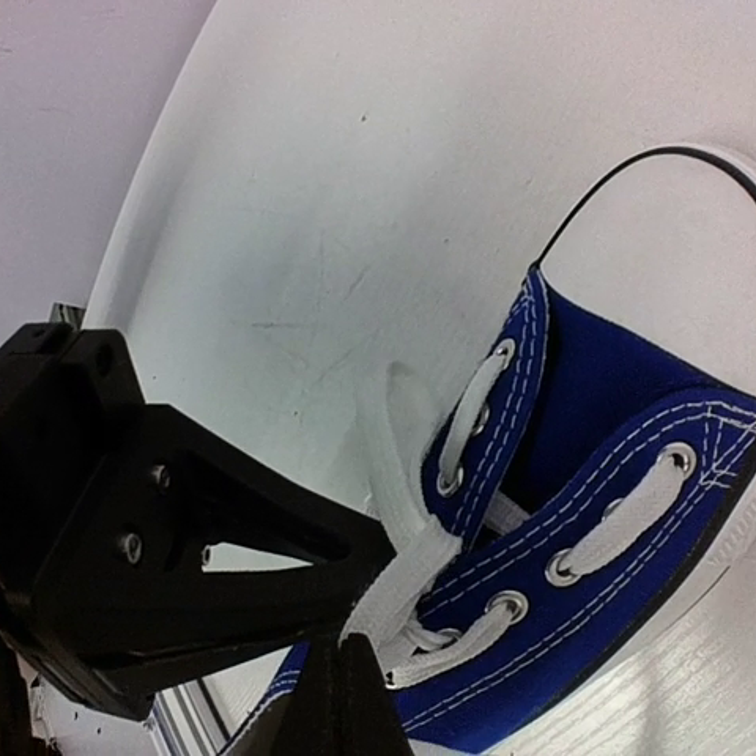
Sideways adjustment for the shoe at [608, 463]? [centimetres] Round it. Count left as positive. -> -5
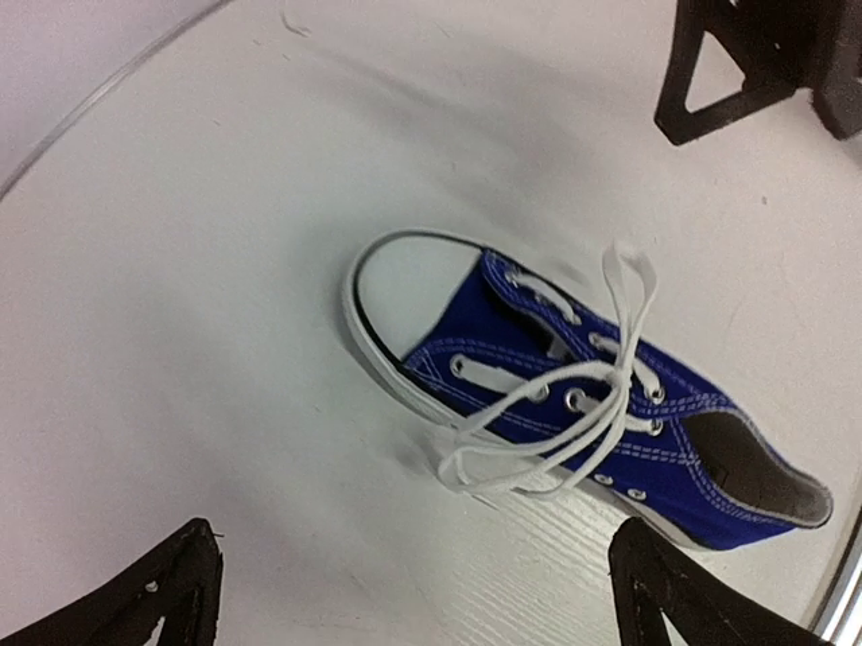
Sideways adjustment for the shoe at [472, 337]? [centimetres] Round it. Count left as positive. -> -2
